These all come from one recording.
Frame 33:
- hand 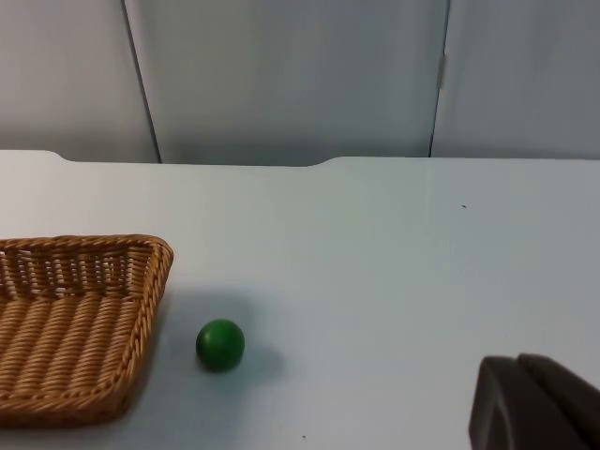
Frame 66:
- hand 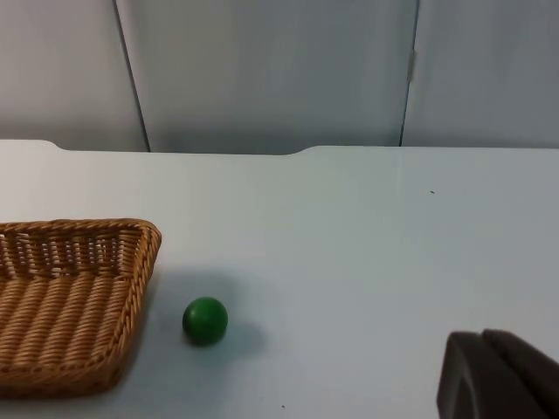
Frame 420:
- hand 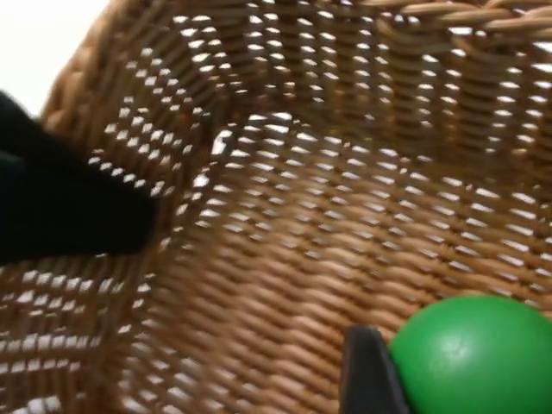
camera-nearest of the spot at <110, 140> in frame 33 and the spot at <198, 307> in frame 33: The spot at <198, 307> in frame 33.
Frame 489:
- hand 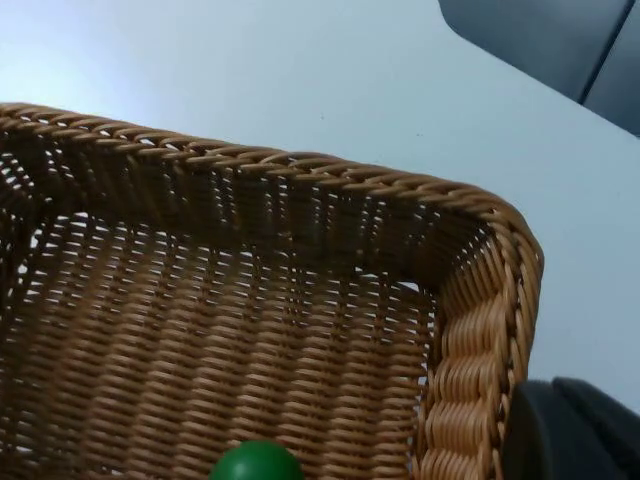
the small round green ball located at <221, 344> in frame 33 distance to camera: 500 millimetres.
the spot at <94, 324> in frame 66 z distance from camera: 522 millimetres.
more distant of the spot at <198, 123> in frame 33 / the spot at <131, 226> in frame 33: The spot at <198, 123> in frame 33.
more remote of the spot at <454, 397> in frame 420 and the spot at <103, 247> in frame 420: The spot at <103, 247> in frame 420.
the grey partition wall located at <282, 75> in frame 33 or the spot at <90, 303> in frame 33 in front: The spot at <90, 303> in frame 33.
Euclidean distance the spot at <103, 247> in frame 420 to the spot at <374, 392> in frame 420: 121 millimetres.
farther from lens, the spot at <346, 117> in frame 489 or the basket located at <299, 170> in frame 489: The spot at <346, 117> in frame 489.
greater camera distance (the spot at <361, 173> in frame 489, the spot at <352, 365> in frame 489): The spot at <352, 365> in frame 489.
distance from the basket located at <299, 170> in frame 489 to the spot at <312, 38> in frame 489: 247 millimetres.
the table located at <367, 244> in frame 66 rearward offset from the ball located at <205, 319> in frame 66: 121 millimetres.
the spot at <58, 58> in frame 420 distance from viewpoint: 393 millimetres.
